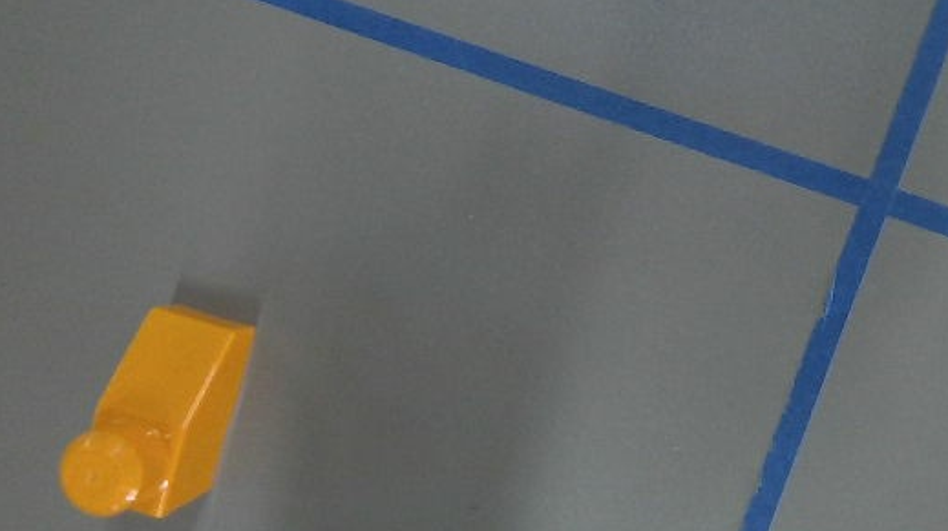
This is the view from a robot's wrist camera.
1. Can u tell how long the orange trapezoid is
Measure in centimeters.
6.8
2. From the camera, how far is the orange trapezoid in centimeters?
27.5
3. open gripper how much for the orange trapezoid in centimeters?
4.4
